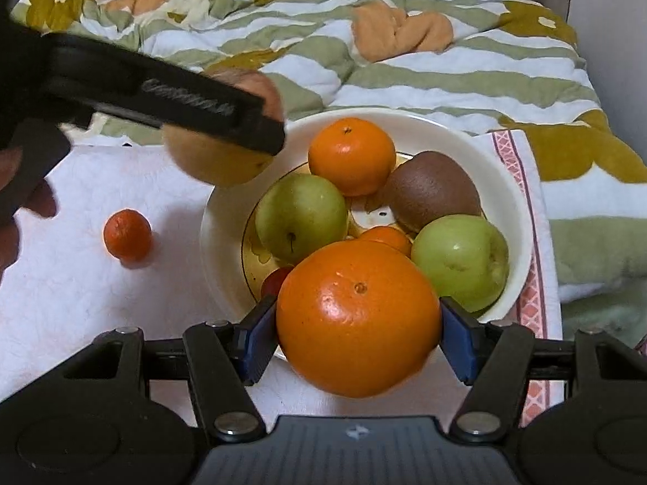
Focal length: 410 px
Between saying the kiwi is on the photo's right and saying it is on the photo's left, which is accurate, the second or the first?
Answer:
the first
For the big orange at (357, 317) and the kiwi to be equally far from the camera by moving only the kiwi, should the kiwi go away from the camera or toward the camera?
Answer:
toward the camera
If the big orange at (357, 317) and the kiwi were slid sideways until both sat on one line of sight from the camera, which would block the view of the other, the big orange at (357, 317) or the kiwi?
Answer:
the big orange
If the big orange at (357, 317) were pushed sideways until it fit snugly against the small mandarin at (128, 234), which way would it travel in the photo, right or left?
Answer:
left
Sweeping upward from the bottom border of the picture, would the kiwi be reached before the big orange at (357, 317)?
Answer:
no
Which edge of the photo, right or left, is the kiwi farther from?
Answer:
left
